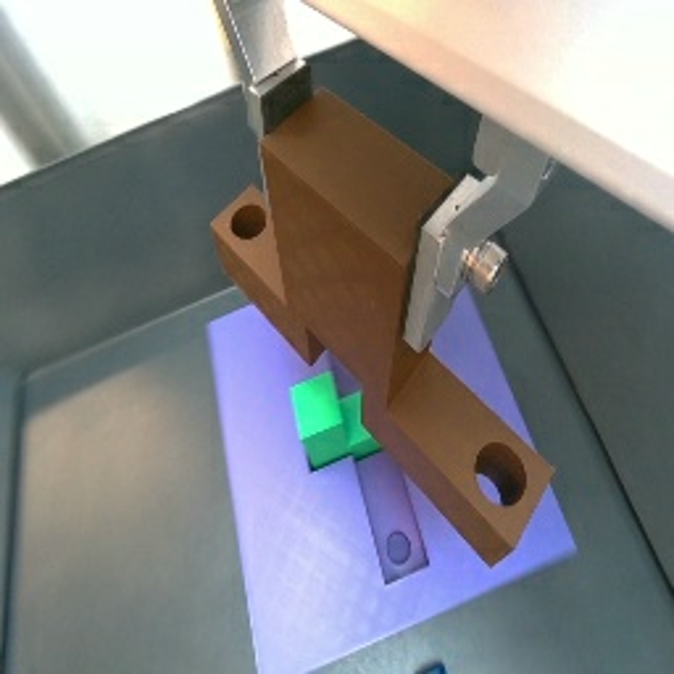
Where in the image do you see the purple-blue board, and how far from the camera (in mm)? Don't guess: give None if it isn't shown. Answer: (290, 554), 303 millimeters
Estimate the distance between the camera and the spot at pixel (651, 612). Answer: Roughly 308 millimeters
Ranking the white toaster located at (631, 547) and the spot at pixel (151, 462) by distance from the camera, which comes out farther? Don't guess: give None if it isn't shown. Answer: None
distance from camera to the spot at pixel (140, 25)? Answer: Roughly 368 millimeters
